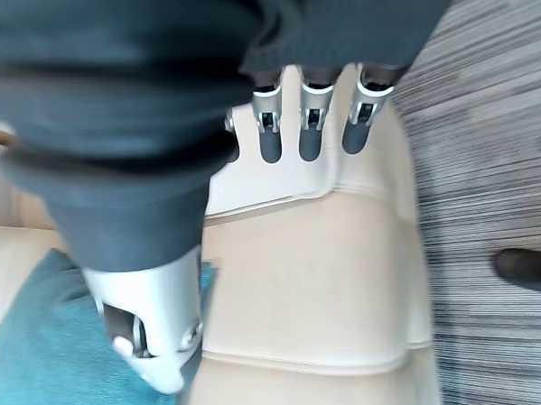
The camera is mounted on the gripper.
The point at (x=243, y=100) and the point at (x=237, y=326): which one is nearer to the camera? the point at (x=243, y=100)
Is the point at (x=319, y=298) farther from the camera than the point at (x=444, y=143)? no
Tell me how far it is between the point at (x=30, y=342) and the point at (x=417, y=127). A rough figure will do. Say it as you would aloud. thirty-one inches
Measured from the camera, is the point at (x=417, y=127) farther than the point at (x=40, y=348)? yes
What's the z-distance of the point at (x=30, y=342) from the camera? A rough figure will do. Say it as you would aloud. twelve inches
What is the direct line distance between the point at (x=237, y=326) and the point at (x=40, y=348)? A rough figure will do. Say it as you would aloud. nine inches
